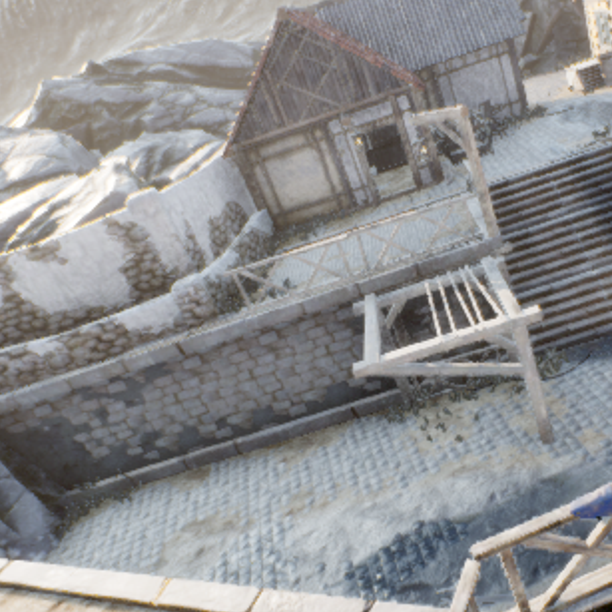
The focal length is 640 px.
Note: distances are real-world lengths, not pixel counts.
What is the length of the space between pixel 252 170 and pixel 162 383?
739 centimetres

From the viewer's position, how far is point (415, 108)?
19111 mm

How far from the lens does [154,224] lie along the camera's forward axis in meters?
16.2

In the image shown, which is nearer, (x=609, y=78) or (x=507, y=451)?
(x=507, y=451)

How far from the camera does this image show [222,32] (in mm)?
78458

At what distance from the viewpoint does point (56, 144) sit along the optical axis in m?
29.9

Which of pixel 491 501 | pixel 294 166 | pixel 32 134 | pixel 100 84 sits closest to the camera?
pixel 491 501

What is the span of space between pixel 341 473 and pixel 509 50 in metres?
17.2

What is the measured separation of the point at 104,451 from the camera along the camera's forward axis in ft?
56.6

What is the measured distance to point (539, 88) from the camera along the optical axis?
27.8m

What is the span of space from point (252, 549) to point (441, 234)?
8.55 m

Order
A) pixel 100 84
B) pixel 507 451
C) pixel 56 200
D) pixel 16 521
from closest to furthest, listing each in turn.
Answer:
pixel 507 451 < pixel 16 521 < pixel 56 200 < pixel 100 84

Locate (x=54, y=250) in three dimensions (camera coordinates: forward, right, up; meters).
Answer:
(16.66, -5.83, 1.29)

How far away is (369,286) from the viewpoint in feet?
49.1

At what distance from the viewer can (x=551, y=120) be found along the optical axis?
22000mm

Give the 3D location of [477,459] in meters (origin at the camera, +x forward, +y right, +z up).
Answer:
(12.78, 3.62, -3.22)

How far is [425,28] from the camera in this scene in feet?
75.7

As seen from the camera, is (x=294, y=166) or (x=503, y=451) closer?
(x=503, y=451)

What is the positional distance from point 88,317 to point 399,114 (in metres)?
10.4

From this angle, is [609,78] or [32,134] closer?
[609,78]

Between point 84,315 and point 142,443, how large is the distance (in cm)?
354

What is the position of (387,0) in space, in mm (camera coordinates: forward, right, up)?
(23812, 3188, 11199)

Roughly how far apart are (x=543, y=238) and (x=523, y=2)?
20442mm
